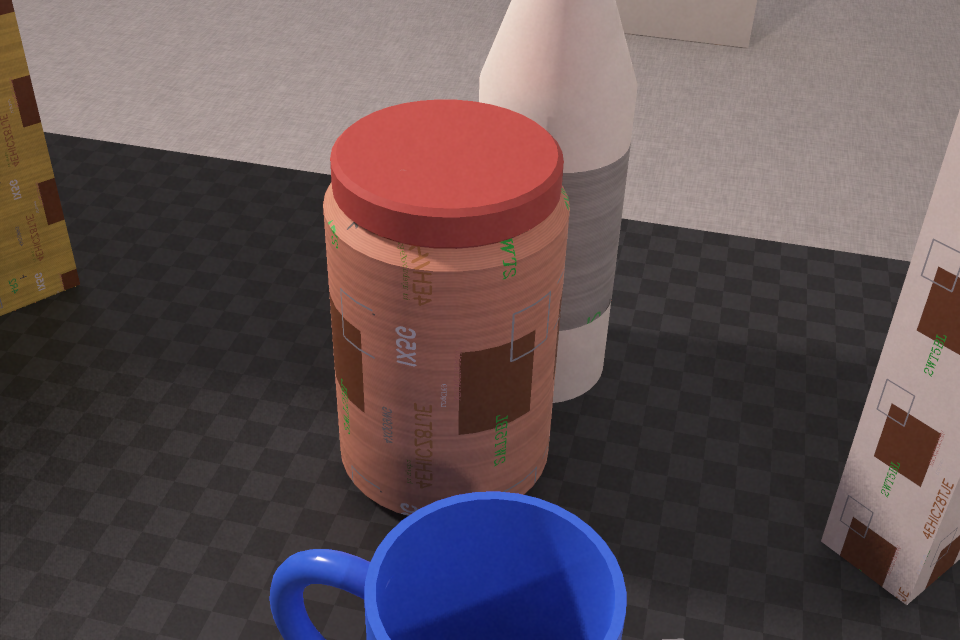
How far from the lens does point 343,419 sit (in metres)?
0.42

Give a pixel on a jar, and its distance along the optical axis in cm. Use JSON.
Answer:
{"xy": [445, 298], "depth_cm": 35.4}

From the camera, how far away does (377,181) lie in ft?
1.15

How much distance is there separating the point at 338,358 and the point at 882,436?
0.631 feet

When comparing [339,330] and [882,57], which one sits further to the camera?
[882,57]

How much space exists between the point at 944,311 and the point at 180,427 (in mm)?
299

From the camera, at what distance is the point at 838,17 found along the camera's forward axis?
10.334 ft

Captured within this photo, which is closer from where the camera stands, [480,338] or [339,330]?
[480,338]

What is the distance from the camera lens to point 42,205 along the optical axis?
505 mm

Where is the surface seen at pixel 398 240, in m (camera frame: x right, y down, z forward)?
(-0.026, -0.025, 0.348)

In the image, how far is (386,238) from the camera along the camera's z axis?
1.154 feet

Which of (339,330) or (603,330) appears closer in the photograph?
(339,330)

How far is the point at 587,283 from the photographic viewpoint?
1.464 feet

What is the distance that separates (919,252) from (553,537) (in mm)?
142

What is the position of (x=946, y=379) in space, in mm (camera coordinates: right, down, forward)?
(147, 19, 348)

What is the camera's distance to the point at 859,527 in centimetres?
40.2

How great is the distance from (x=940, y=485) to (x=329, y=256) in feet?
0.72

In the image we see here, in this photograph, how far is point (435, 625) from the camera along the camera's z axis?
0.35 meters
